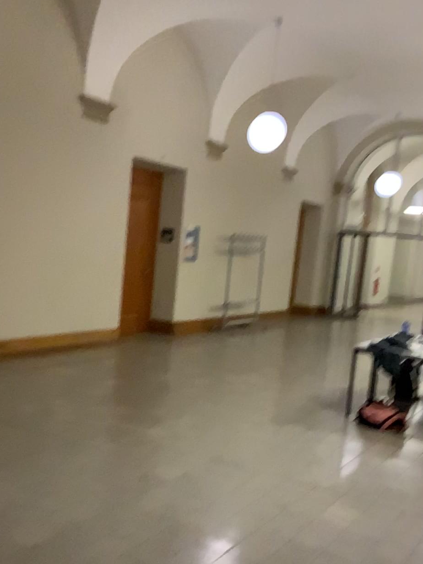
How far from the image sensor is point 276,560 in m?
3.58

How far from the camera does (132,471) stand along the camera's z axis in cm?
457

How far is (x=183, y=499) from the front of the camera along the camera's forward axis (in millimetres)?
4235

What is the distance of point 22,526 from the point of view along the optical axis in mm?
3627

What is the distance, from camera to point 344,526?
411 centimetres

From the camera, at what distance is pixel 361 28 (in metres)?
4.60

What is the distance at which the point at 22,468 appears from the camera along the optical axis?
445cm

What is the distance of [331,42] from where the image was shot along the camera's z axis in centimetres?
509

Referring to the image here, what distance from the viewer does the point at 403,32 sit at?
176 inches
